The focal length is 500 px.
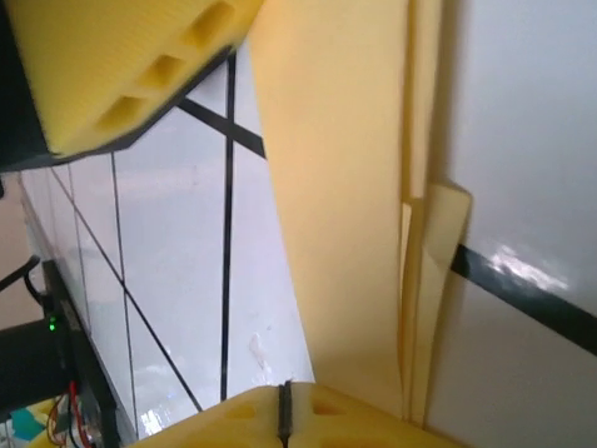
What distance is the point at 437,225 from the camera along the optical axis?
65 millimetres

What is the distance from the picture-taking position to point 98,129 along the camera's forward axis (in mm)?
88

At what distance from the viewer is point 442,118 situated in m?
0.062

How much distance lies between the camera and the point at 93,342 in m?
0.337

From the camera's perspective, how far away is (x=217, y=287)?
131 millimetres

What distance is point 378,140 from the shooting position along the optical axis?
70 mm

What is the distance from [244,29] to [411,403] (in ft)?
0.230

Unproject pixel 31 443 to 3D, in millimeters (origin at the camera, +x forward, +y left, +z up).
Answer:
(756, 424, -349)

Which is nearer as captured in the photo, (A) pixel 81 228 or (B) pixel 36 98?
(B) pixel 36 98

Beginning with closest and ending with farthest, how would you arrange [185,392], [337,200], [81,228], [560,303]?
[560,303] → [337,200] → [185,392] → [81,228]

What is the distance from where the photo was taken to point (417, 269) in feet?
0.227

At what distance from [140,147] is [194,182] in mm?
43

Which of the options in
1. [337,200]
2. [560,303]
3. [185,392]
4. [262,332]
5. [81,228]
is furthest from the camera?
[81,228]

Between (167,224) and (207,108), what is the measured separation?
0.173 ft

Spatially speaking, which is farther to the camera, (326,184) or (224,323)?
(224,323)

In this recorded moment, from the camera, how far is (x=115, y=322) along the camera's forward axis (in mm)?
256

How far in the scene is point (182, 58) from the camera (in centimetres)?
8.4

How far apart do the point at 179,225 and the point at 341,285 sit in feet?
0.250

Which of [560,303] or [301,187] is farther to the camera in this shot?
[301,187]

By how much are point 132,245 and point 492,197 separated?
16.5 centimetres

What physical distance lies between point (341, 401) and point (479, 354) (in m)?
0.027

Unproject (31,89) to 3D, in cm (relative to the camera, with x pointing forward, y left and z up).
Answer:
(8.4, 4.7, 2.4)

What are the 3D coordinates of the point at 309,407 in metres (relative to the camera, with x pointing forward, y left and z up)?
(0.079, -0.002, -0.029)
